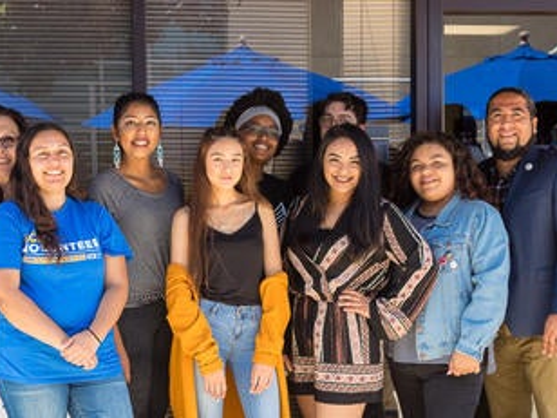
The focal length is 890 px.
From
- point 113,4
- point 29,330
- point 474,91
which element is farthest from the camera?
point 474,91

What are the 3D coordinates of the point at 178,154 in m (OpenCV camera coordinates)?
(-0.49, -0.26, 4.34)

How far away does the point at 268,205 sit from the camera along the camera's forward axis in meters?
3.29

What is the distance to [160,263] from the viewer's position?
3356 millimetres

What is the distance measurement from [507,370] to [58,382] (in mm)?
1834

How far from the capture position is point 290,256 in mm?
3273

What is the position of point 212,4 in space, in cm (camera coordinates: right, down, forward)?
(-32, -99, 434)

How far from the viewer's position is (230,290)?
10.3ft

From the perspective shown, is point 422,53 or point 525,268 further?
point 422,53

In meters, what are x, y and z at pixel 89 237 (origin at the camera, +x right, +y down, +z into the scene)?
(-0.61, 0.09, 2.87)

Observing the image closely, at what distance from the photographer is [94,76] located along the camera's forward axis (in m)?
4.27

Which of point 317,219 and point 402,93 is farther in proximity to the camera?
point 402,93

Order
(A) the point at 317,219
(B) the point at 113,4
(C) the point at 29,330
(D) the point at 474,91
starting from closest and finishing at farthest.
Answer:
(C) the point at 29,330, (A) the point at 317,219, (B) the point at 113,4, (D) the point at 474,91

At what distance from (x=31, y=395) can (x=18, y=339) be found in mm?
177

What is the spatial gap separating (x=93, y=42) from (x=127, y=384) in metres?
1.78

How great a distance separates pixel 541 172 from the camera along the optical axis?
348 cm

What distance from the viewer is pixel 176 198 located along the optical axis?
3.45 metres

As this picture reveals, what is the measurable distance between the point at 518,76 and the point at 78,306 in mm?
4773

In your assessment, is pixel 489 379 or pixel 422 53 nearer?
pixel 489 379

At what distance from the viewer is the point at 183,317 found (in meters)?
3.10

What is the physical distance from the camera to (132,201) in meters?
3.33

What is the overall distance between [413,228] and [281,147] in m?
1.04

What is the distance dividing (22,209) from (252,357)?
950 millimetres
